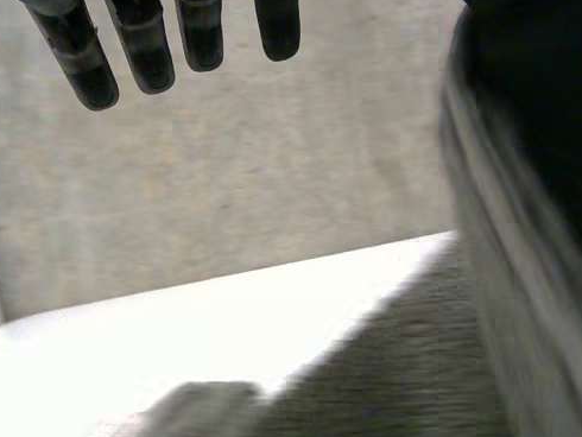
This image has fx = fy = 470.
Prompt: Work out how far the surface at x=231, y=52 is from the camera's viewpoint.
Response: 65.0 cm

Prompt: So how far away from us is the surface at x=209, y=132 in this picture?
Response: 66.2 cm

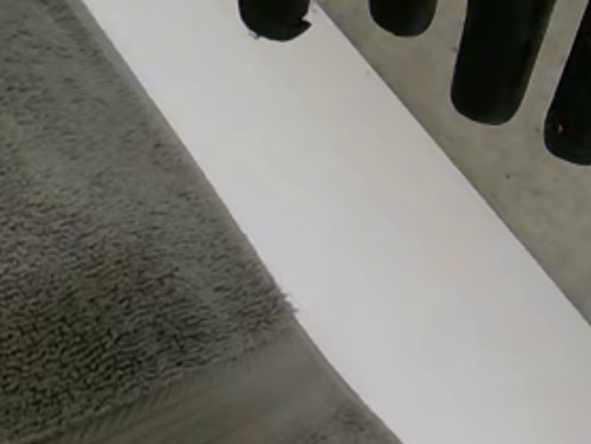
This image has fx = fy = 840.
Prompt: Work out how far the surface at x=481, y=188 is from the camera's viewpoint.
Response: 66.0 cm

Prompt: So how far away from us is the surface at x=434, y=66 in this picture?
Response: 66.8 cm

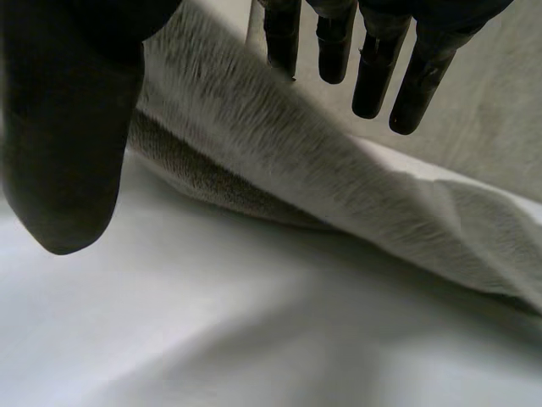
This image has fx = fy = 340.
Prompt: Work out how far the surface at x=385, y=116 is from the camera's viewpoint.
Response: 66.5 cm

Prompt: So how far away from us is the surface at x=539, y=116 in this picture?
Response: 50.0 cm

